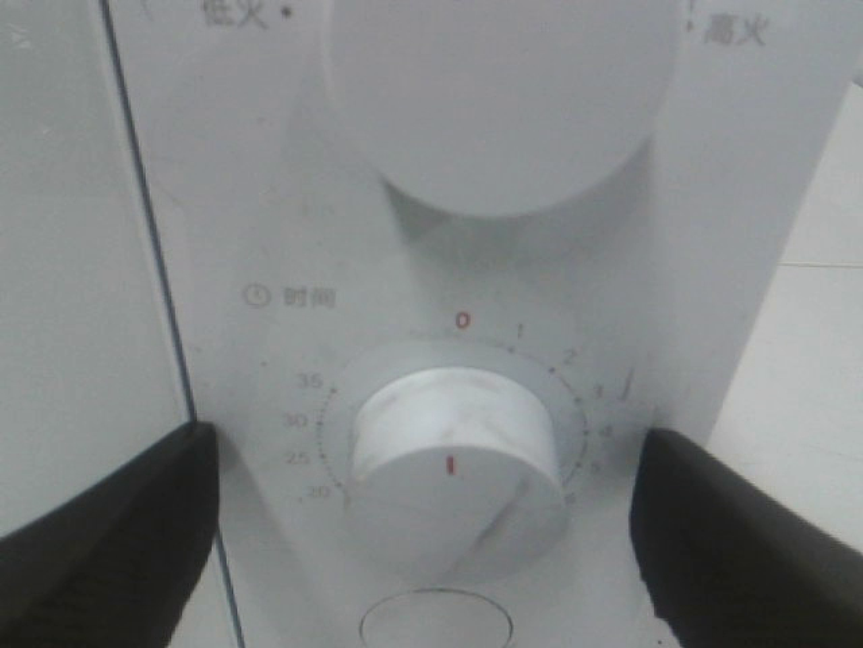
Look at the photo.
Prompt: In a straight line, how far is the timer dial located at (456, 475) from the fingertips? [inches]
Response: 0.8

